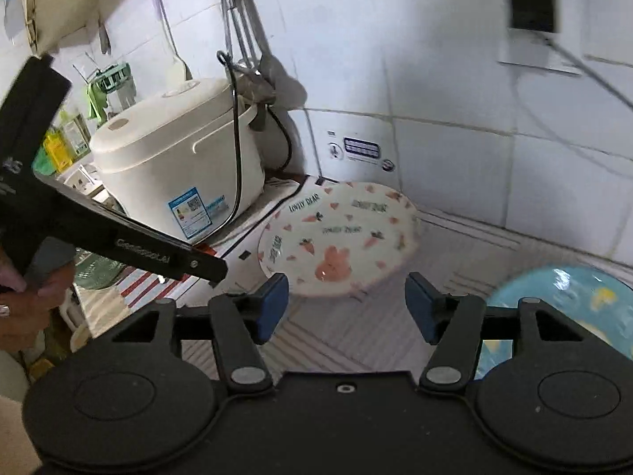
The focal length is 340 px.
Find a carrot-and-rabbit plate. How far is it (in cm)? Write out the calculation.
Position in the image: (336, 239)
Endpoints: (259, 242), (417, 236)
Size in pixels = sqrt((417 - 259)^2 + (242 - 236)^2) = 158 px
True size ≈ 18.5 cm
Distance = focal length * true size / size in pixels = 340 * 18.5 / 158 = 39.8 cm
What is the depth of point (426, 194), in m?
0.41
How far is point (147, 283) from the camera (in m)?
0.39
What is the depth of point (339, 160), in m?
0.47
